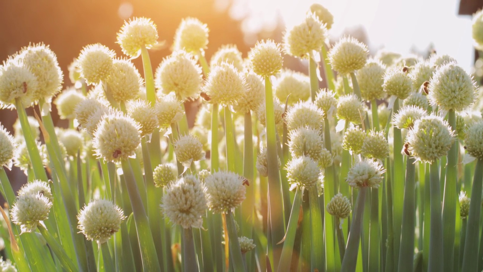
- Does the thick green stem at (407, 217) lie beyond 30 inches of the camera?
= no
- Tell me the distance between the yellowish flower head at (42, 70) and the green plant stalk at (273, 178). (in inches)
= 11.4
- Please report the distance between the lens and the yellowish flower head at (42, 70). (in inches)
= 24.9
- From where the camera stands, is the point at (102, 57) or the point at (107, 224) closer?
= point at (107, 224)
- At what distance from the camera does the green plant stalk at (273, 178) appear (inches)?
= 21.7
